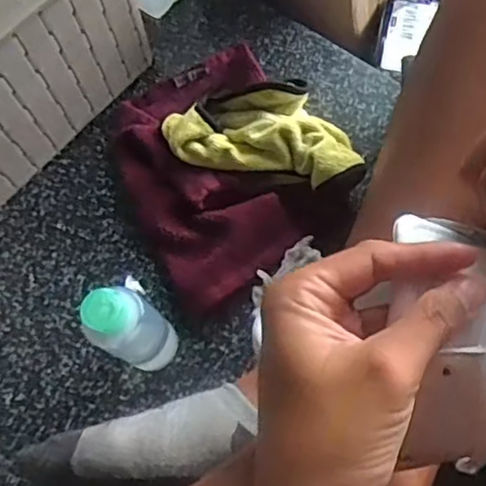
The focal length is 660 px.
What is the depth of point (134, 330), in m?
0.48
